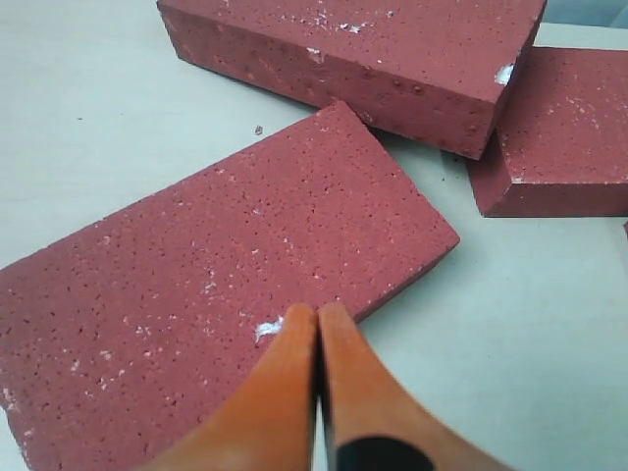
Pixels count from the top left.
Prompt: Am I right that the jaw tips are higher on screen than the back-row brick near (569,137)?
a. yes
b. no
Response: b

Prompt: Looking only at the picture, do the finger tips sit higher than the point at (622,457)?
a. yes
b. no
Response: a

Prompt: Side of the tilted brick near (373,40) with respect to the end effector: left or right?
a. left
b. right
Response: b

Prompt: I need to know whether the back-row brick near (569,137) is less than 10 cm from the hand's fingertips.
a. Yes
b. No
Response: b

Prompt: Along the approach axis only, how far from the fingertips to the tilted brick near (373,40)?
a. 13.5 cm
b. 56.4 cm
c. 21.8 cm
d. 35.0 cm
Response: c

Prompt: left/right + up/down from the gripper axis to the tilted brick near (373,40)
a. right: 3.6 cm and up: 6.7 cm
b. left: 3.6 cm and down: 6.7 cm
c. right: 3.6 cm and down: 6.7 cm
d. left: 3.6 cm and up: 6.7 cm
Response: a

